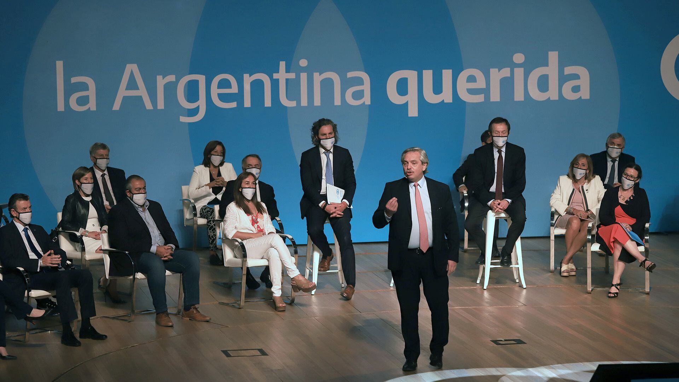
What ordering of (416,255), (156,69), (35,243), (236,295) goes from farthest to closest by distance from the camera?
(156,69), (236,295), (35,243), (416,255)

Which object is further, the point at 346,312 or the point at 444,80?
the point at 444,80

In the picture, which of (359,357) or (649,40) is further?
(649,40)

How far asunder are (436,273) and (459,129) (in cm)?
900

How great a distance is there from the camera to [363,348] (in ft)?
33.9

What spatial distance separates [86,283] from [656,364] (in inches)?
233

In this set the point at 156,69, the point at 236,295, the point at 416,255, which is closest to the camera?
the point at 416,255

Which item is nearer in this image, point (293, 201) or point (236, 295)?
point (236, 295)

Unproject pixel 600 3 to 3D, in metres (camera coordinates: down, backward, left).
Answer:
(-2.39, -18.37, -3.33)

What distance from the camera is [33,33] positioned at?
16609 mm

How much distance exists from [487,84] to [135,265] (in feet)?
24.9

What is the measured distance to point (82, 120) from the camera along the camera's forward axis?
17.0 metres

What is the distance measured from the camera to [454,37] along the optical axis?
18.0m

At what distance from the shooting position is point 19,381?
29.5 ft

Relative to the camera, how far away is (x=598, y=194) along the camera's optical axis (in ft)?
49.9

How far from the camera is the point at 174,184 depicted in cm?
1748

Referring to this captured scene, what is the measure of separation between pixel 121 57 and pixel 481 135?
14.5 ft

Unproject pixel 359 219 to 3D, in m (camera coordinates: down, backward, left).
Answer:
(0.36, -18.25, -0.26)

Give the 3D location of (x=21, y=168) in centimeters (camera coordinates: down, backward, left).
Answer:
(-26, -1683, 372)

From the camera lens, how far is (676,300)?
12.8 m

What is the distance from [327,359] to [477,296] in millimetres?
3601

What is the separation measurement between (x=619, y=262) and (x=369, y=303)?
2.49 meters

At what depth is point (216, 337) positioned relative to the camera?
10.9 m
